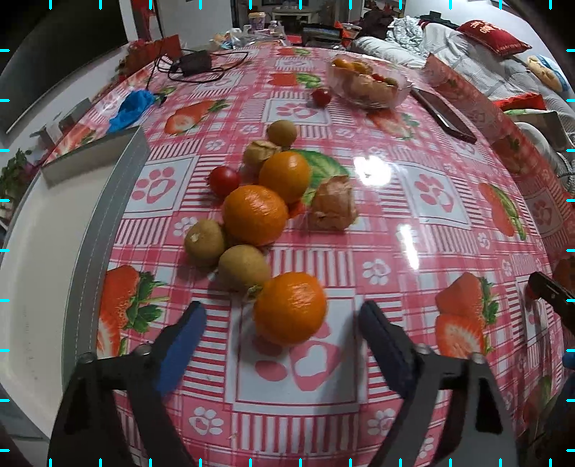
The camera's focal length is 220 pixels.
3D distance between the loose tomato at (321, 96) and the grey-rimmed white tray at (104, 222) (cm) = 26
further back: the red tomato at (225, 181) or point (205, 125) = point (205, 125)
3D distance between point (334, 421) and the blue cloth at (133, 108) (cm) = 44
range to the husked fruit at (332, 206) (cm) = 13
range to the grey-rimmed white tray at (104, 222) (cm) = 12
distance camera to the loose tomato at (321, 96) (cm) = 22
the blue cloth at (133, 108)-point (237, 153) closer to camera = point (237, 153)
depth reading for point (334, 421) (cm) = 9
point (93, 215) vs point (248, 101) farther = point (248, 101)
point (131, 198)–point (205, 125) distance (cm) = 12
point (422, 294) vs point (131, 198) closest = point (422, 294)
